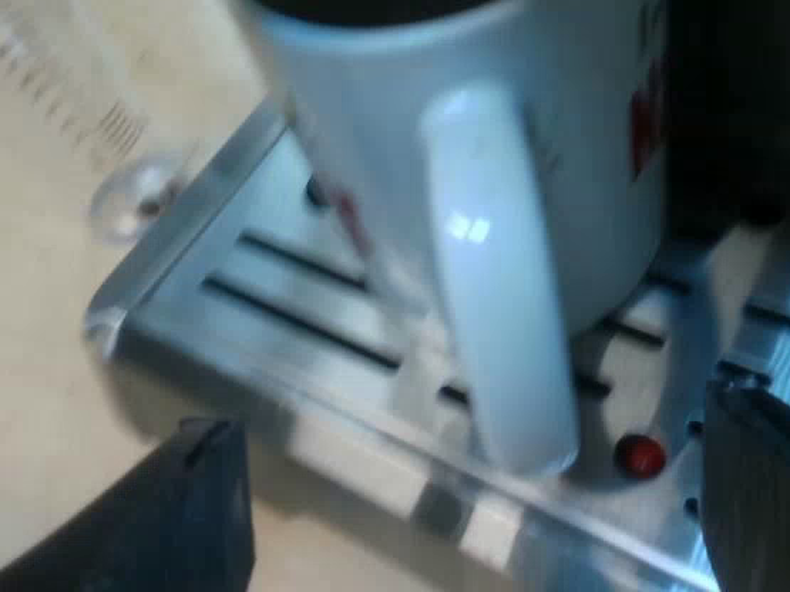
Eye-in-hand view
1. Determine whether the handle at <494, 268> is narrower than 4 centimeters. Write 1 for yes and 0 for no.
1
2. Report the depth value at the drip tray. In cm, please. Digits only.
23
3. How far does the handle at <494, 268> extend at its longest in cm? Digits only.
6
